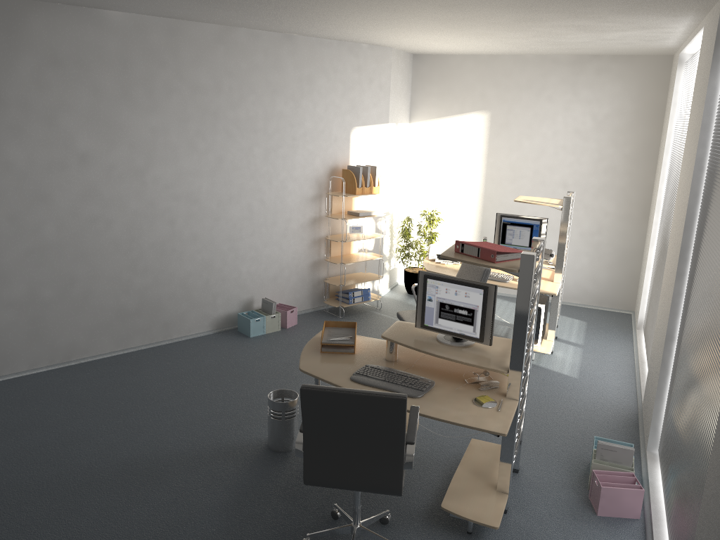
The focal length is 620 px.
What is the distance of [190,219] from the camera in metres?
5.99

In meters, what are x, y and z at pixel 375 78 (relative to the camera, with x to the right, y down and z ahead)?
(0.17, -2.19, 7.13)

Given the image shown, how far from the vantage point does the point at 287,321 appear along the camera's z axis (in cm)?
661

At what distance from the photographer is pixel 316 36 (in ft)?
20.9

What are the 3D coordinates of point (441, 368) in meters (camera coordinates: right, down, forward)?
(0.51, 0.61, 3.89)

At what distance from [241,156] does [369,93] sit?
5.93ft

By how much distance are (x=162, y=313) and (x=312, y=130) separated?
8.14 feet

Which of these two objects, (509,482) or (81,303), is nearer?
(509,482)

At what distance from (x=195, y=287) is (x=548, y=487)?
3796 mm

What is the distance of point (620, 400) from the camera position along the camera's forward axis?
5220 millimetres

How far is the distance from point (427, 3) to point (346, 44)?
8.75ft

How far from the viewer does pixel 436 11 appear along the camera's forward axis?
4.56 m

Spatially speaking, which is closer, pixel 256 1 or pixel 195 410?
pixel 256 1

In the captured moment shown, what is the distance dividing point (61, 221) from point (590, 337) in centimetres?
533

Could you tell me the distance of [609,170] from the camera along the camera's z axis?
7.35m

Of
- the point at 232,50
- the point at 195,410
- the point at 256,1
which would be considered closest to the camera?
the point at 256,1

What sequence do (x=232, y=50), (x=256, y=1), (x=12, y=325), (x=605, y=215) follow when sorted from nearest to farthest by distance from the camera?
(x=256, y=1) → (x=12, y=325) → (x=232, y=50) → (x=605, y=215)

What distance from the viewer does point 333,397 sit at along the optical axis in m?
2.81

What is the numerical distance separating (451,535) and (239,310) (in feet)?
12.2

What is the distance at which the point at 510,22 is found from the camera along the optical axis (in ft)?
16.3

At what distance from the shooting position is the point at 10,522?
3430mm

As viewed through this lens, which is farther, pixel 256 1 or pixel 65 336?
pixel 65 336

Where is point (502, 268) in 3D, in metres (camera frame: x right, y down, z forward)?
(0.77, -0.01, 3.37)
